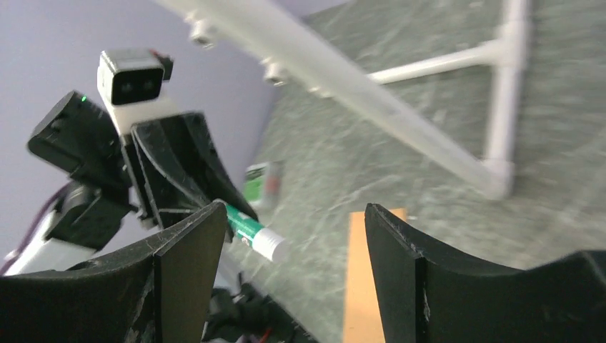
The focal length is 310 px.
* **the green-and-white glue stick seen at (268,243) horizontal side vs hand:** Left.
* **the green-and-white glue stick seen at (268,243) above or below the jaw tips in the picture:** Below.
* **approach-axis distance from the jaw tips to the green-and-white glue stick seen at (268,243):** 0.027m.
